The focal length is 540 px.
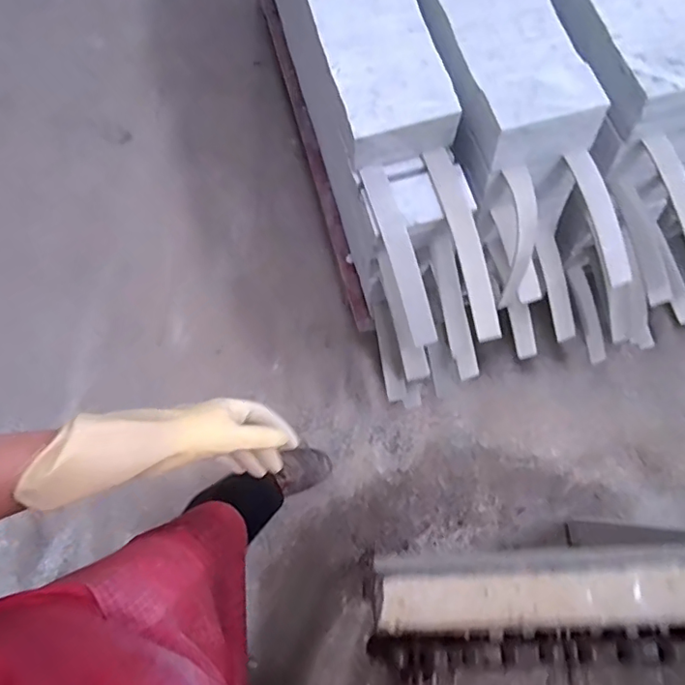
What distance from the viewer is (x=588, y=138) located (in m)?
0.80

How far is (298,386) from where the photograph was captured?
132.1 cm

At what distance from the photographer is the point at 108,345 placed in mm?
1366

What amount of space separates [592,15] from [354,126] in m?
0.41

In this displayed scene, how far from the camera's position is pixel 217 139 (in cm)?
155.1

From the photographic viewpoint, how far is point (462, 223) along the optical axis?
0.80 metres

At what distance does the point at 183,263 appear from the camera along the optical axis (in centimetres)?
147.0

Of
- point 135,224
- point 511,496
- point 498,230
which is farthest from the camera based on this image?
point 135,224

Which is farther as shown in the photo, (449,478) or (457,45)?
(449,478)

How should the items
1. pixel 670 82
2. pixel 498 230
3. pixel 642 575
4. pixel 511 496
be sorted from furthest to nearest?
pixel 511 496 > pixel 498 230 > pixel 670 82 > pixel 642 575

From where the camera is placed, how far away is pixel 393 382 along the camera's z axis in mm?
1053

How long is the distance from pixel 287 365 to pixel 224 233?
0.40 metres

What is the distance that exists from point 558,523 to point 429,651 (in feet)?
2.92

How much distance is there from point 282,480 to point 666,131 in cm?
95.6

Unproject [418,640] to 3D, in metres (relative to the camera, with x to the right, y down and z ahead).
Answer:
(0.064, 0.250, 0.455)

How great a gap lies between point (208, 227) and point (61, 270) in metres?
0.45

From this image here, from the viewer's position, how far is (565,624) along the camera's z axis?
0.45m

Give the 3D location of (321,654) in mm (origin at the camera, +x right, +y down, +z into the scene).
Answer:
(-44, 666, 1158)

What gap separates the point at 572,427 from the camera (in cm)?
126.6

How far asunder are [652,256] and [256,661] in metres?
1.11

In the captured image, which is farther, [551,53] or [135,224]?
[135,224]

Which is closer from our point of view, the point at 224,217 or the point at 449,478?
the point at 449,478

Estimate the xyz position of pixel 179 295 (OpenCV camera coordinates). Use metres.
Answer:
(-0.423, -0.122, 1.408)
